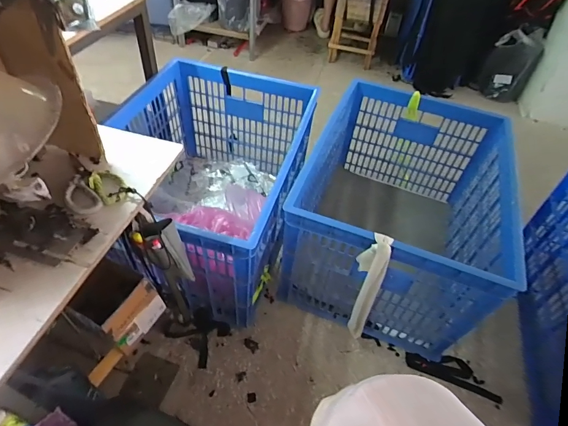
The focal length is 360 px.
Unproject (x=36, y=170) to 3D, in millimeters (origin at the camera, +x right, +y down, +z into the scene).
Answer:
(-479, -81, 695)

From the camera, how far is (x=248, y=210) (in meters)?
1.16

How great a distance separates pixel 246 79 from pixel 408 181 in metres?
0.86

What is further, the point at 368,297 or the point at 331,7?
the point at 331,7

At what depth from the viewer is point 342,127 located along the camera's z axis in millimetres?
1469

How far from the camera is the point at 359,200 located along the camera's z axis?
5.233 ft

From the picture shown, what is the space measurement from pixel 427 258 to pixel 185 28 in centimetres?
216.1

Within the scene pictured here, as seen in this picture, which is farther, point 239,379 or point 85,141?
point 239,379

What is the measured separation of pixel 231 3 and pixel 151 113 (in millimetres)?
1233

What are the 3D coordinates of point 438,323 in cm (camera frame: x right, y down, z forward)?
(46.9, 33.4, 109.1)

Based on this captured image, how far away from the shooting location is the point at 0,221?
0.62 m

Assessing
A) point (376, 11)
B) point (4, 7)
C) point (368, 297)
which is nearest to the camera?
point (4, 7)

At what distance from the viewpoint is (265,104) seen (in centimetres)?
147.1

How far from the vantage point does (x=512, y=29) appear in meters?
1.80

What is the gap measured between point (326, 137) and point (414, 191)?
2.095 feet

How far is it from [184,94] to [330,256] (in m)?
0.95

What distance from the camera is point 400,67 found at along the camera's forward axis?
233.8 centimetres

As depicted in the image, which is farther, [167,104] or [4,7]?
[167,104]

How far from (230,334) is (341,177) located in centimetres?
82.2

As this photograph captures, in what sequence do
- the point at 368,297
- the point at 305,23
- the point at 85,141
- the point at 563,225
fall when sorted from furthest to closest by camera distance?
the point at 305,23 > the point at 563,225 > the point at 368,297 > the point at 85,141

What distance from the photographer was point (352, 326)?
1178mm

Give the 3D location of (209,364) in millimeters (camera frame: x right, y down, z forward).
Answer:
(-237, 480, 1141)

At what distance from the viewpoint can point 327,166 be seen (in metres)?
1.44
